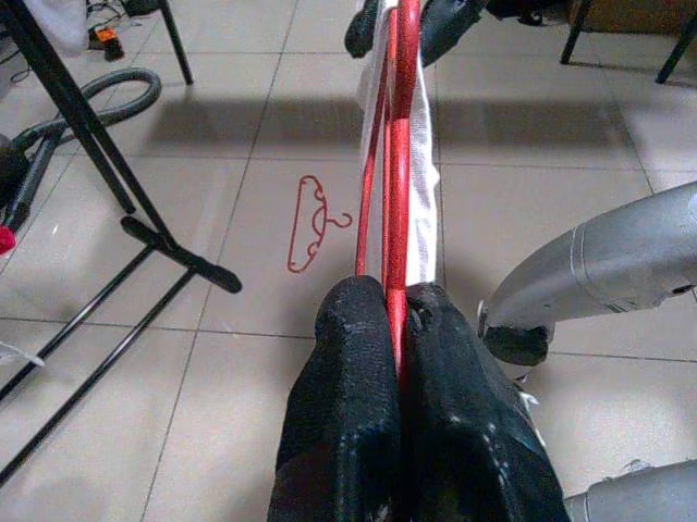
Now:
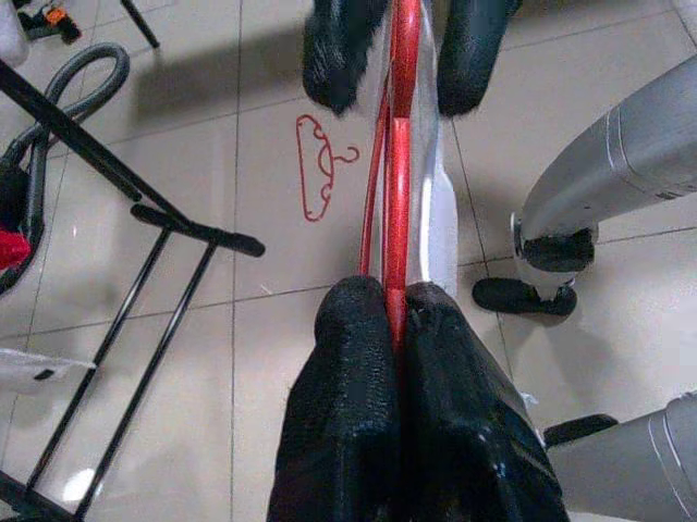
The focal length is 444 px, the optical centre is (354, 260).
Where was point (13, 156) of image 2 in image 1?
[22, 142]
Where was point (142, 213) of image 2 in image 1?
[130, 226]
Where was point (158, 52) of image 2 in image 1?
[190, 88]
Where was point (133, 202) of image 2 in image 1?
[125, 214]
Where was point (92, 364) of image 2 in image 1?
[35, 358]
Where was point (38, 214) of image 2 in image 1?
[27, 202]
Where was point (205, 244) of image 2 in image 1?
[184, 269]
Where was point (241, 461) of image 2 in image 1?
[158, 498]
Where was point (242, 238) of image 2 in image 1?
[222, 272]
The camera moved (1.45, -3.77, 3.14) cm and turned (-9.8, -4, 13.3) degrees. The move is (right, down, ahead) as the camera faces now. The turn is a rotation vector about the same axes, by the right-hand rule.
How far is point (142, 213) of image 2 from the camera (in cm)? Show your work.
In image 1: (130, 226)
Lens distortion: small
With the camera's turn undone = (130, 226) rotated by (9.8, 4, -13.3) degrees = (153, 200)
Parallax in y = 200 - 213 = -13 px
Pixels from centre = 200 - 260 = -60 px
Depth = (focal length × move down - pixels from centre × move ahead) / parallax = (444 × (-3.77) - (-60) × 3.14) / (-13) = (-1673.88 - (-188.4)) / (-13) = -1485.48 / (-13) = 114.3 cm
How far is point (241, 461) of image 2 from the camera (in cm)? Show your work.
In image 1: (158, 498)
Lens distortion: small
With the camera's turn undone = (158, 498) rotated by (9.8, 4, -13.3) degrees = (252, 435)
Parallax in y = 435 - 461 = -26 px
Pixels from centre = 435 - 260 = 175 px
Depth = (focal length × move down - pixels from centre × move ahead) / parallax = (444 × (-3.77) - 175 × 3.14) / (-26) = (-1673.88 - 549.5) / (-26) = -2223.38 / (-26) = 85.5 cm
